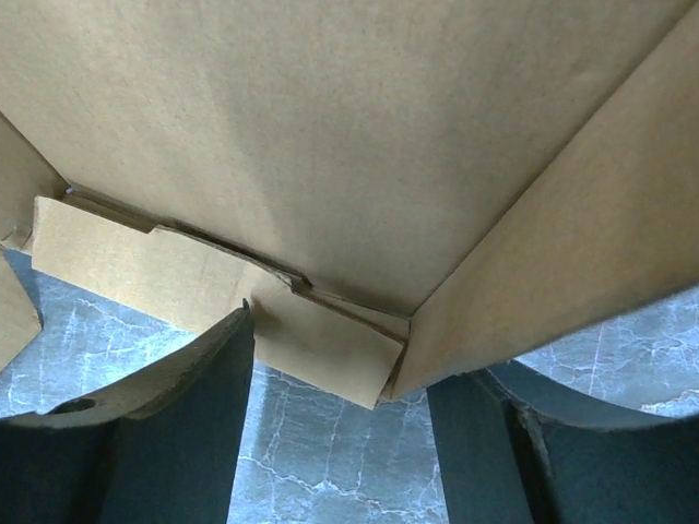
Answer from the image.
Point <138, 51> and point <49, 190>: which of them is farther from the lens? Reply in plain English. Point <49, 190>, it's more distant.
What's the camera's distance to point <360, 176>? No need to be exact. Reply in plain English. 93 mm, roughly.
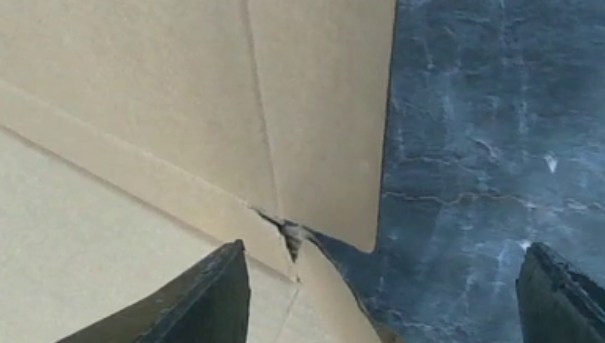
Point <519, 167> and point <135, 238>: which of them is farther from the lens? Reply in plain English. Point <135, 238>, it's more distant.
What's the camera's distance to point <142, 16>? No need to be exact. Reply in plain English. 154 mm, roughly.
